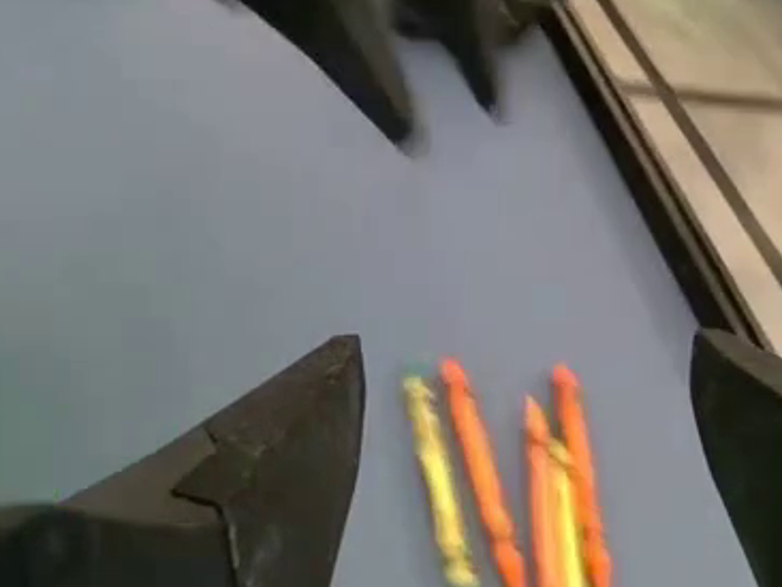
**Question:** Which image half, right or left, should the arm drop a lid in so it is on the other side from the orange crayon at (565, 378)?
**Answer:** Left

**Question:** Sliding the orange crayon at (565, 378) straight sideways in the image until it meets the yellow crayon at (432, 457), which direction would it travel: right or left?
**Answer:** Left

